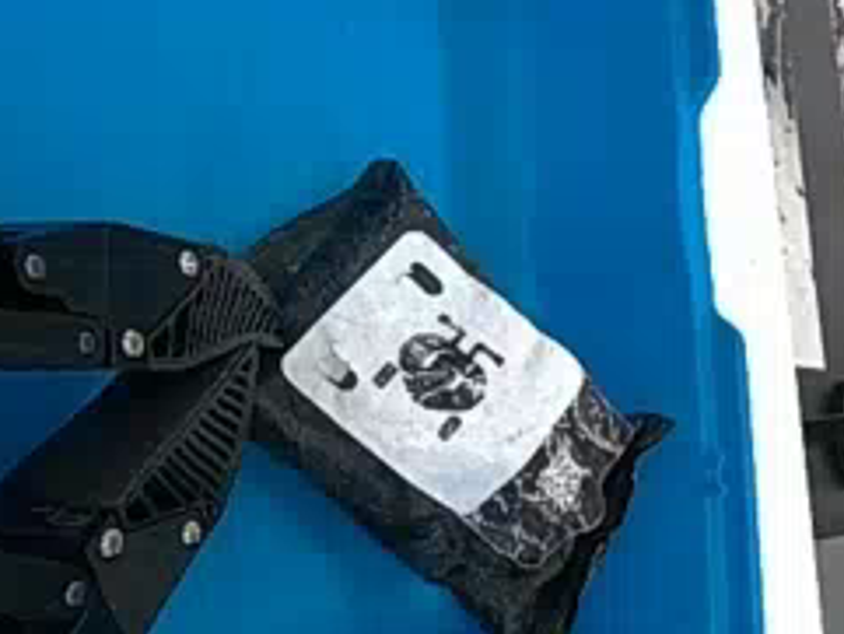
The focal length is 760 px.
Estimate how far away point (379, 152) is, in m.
0.251
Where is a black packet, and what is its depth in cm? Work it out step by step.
Pixel: (467, 443)
Endpoints: (263, 240), (598, 558)
Apparent size = √((598 - 263)² + (558 - 240)²) = 462 px
Physical size ≈ 13.0 cm
Distance = focal length × physical size / apparent size = 760 × 13.0 / 462 = 21.4 cm
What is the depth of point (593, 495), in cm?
22.3
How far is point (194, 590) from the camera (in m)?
0.202
